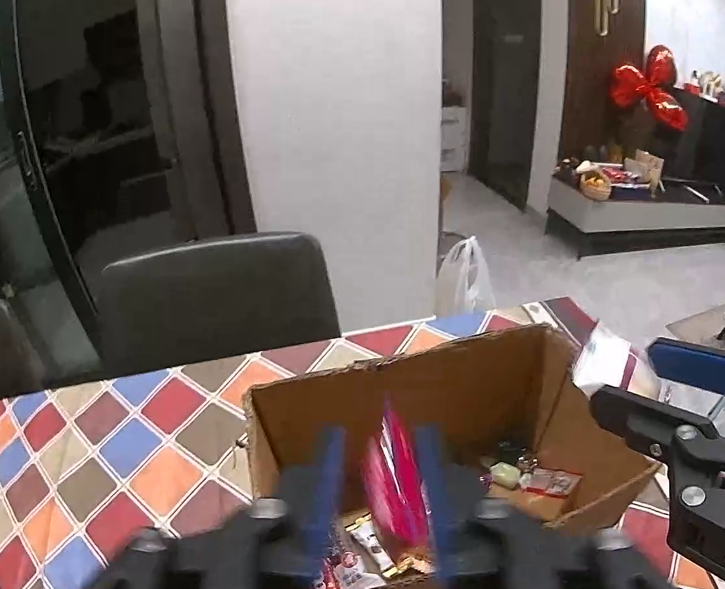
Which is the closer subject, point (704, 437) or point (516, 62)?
point (704, 437)

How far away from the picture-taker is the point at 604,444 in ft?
0.76

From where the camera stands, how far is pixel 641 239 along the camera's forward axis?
2071mm

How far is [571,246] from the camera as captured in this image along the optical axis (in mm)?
2188

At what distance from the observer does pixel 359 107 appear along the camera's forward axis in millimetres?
1065

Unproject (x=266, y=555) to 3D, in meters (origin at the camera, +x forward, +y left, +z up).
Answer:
(0.069, 0.021, -0.054)

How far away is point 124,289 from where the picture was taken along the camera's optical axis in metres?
0.52

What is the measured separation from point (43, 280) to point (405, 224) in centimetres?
139.8

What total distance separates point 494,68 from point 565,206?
1.38 metres

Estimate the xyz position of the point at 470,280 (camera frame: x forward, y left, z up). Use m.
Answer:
(1.530, -0.424, 0.060)

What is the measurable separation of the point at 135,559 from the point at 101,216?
1.84m

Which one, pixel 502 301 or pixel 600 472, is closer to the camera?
pixel 600 472

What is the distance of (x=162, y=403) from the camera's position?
43.0cm

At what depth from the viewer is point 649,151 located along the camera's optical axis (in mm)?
2016

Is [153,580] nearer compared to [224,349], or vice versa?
[153,580]

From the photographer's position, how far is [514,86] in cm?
243.3

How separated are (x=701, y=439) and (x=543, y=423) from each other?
9.57 inches
